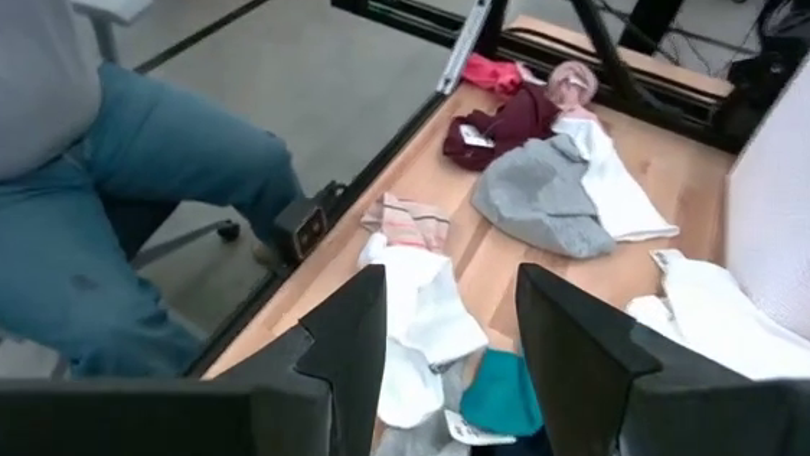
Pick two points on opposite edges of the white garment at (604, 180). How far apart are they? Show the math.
Actual size ≈ 17.9 cm
Edge pixels: (558, 118), (648, 238)
Apparent size = sqrt((648 - 558)^2 + (238 - 118)^2) = 150 px
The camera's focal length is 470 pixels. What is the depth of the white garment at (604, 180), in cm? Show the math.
Depth = focal length * actual size / apparent size = 470 * 17.9 / 150 = 56.1 cm
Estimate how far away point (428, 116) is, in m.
0.626
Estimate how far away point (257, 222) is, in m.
1.100
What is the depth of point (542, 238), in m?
0.485
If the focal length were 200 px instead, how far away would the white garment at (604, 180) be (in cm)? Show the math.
Depth = focal length * actual size / apparent size = 200 * 17.9 / 150 = 23.9 cm
